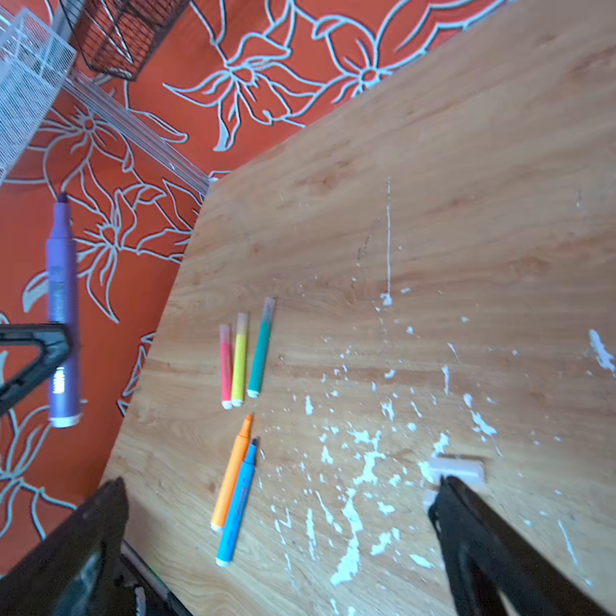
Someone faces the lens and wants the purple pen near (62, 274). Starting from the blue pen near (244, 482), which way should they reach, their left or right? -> Right
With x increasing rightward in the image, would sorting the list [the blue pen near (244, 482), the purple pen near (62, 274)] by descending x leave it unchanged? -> Yes
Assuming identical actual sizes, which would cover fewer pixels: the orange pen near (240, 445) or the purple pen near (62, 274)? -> The orange pen
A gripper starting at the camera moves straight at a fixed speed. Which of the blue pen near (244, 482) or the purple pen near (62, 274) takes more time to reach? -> The blue pen
